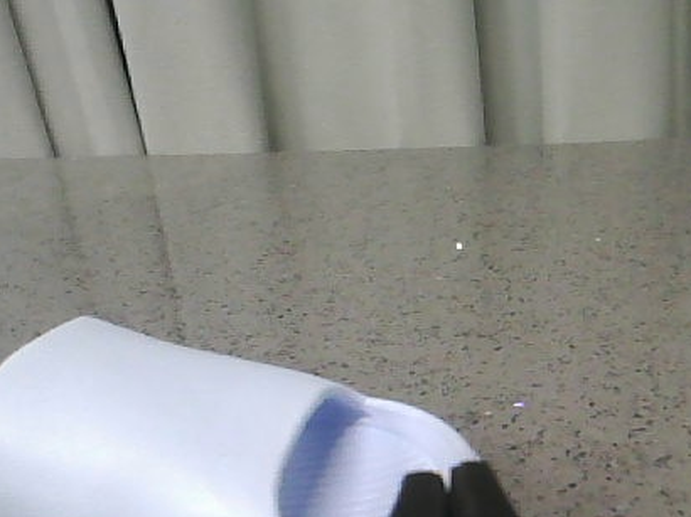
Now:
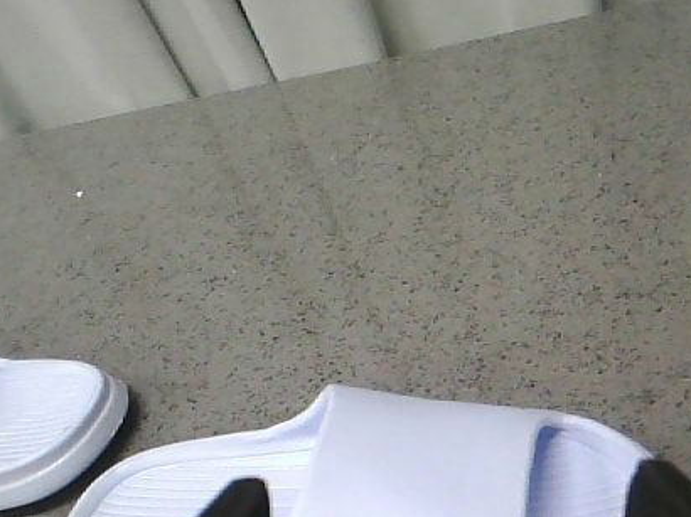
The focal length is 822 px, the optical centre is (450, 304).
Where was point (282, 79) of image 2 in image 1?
[153, 154]
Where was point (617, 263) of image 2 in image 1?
[462, 310]
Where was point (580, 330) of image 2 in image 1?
[409, 358]
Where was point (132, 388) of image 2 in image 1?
out of view
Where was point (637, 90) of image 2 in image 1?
[508, 195]
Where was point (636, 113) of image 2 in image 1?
[504, 210]
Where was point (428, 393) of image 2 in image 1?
hidden
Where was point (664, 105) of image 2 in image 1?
[532, 207]
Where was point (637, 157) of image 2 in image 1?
[499, 238]
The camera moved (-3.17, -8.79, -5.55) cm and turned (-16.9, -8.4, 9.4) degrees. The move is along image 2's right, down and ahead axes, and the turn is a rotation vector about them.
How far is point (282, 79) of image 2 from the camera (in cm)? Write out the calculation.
In image 1: (153, 154)
Lens distortion: small
With the camera's turn undone = (153, 154) rotated by (16.9, 8.4, -9.4) degrees = (221, -59)
Disparity in y = -59 - 79 = -138 px
Pixels from centre = -59 - 304 = -363 px
Depth = (focal length * move down - pixels from centre * move ahead) / disparity = (822 * (-8.79) - (-363) * (-5.55)) / (-138) = (-7225.38 - 2014.65) / (-138) = -9240.03 / (-138) = 67.0 cm
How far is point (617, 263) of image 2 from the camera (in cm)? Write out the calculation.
In image 1: (462, 310)
Lens distortion: small
With the camera's turn undone = (462, 310) rotated by (16.9, 8.4, -9.4) degrees = (567, 47)
Disparity in y = 47 - 263 = -216 px
Pixels from centre = 47 - 304 = -257 px
Depth = (focal length * move down - pixels from centre * move ahead) / disparity = (822 * (-8.79) - (-257) * (-5.55)) / (-216) = (-7225.38 - 1426.35) / (-216) = -8651.73 / (-216) = 40.1 cm
